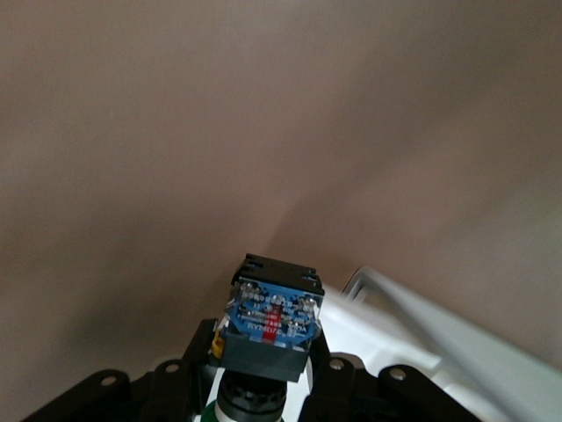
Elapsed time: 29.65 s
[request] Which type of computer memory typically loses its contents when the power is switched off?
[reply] Random-access memory (RAM)
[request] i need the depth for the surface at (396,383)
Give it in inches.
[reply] approximately 4.0 inches
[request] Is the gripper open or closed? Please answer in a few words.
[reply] It appears to be open.
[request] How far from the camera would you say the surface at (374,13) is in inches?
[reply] approximately 11.4 inches
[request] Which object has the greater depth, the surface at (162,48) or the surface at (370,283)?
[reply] the surface at (370,283)
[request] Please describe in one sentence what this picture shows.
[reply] The picture shows a blurred, plain brownish surface filling most of the view, with a small black device containing a blue circuit board, dark gripper parts and a white object with a pale rim at the bottom.
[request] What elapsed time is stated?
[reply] The stated elapsed time is 29.65 s.
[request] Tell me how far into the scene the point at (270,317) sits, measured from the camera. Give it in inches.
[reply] approximately 5.1 inches
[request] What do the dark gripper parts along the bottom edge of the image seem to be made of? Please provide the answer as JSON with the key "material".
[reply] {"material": "plastic"}
